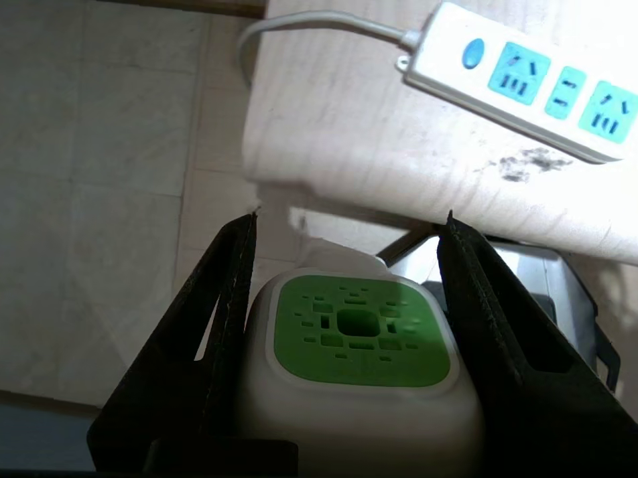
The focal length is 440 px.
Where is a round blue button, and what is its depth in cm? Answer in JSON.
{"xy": [473, 52], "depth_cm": 29.4}
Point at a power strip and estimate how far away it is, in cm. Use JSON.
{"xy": [541, 91], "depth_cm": 29.6}
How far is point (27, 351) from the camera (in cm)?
119.4
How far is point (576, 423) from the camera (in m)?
0.06
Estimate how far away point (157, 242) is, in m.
1.11
